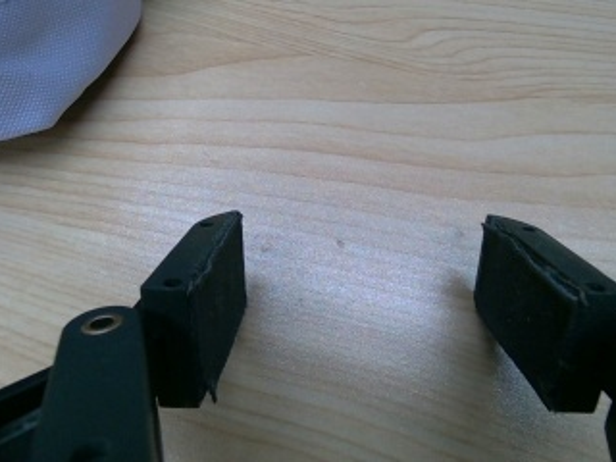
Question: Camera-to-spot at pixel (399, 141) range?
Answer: 13.1 cm.

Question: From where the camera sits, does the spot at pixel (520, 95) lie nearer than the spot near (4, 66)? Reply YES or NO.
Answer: NO.

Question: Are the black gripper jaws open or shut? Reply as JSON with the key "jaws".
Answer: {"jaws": "open"}

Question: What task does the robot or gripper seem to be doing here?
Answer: Unclear, perhaps positioning over a wooden surface

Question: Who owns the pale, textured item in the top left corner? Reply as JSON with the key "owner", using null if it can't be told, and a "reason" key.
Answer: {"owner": null, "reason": "The photo can't show who owns it."}

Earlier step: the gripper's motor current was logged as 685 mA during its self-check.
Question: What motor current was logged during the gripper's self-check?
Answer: 685 mA

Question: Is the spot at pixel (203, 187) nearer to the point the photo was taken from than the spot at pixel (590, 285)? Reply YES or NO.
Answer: NO.

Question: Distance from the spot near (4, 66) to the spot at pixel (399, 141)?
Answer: 11.1 cm.

